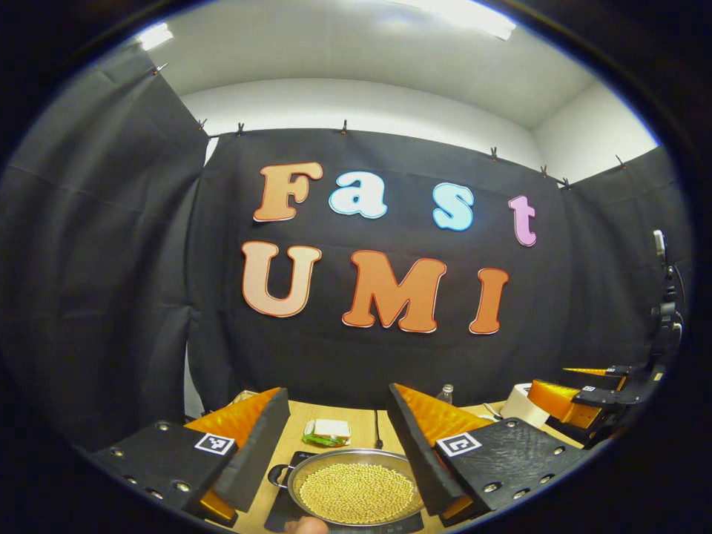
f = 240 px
**What's the length of the vector from the point at (x=401, y=406) to the point at (x=406, y=334) (millimeters)?**
About 797 millimeters

**Please verify whether the lens is less than 290 millimeters from the sandwich @ (x=330, y=432).**
No

**What distance is the wooden counter @ (x=365, y=430) from the camera at (millimeters)?**
About 606 millimeters

**If I'm looking through this camera, how far away is the point at (x=344, y=104) (millimeters)?**
About 1096 millimeters

